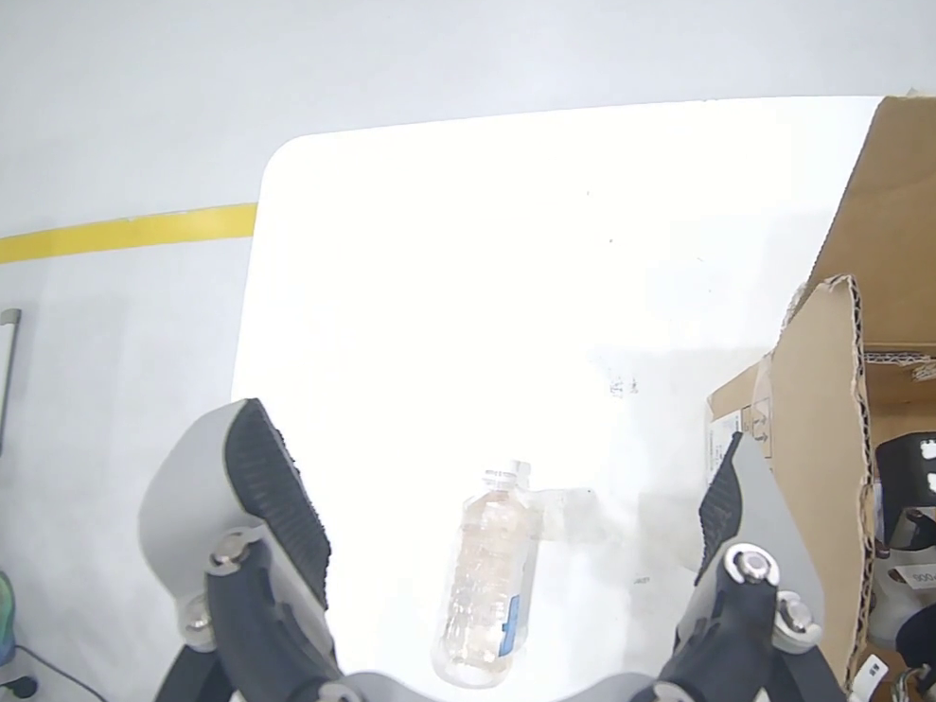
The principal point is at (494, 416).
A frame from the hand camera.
(1) What is the position of the bottle expressed in the camera frame? Axes: x right, y down, z forward. Answer in m.
Solution: (-0.021, 0.192, 0.384)
